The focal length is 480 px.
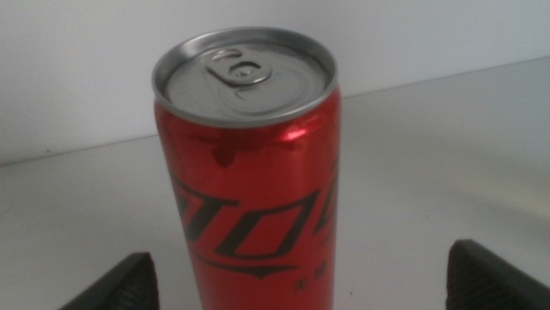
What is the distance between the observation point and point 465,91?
0.410m

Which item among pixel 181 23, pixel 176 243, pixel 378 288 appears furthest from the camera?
pixel 181 23

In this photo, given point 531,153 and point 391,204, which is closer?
point 391,204

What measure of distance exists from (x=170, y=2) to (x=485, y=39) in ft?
0.858

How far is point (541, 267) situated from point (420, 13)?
21.1 cm

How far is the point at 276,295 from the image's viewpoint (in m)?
0.197

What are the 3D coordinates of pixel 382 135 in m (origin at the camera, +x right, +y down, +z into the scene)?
(0.082, -0.015, 0.362)

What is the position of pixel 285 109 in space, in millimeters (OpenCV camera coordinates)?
(4, -16, 171)

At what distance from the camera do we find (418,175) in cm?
32.1

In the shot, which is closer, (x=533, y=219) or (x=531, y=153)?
(x=533, y=219)

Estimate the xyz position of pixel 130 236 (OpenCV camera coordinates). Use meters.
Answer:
(-0.086, 0.049, 0.287)

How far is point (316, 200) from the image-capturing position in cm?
18.6

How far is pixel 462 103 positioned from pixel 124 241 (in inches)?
11.17

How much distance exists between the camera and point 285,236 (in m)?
0.184

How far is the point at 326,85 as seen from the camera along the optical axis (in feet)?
0.655

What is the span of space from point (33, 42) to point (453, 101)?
317mm

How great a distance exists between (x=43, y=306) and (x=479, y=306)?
0.740 feet

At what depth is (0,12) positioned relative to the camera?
0.294 metres

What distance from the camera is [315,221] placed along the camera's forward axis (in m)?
0.190

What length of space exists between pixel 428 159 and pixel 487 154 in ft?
0.142

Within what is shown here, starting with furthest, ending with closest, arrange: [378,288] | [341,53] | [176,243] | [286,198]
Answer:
[341,53] → [176,243] → [378,288] → [286,198]

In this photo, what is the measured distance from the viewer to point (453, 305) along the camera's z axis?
0.113 meters

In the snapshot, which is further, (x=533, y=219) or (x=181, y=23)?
(x=181, y=23)
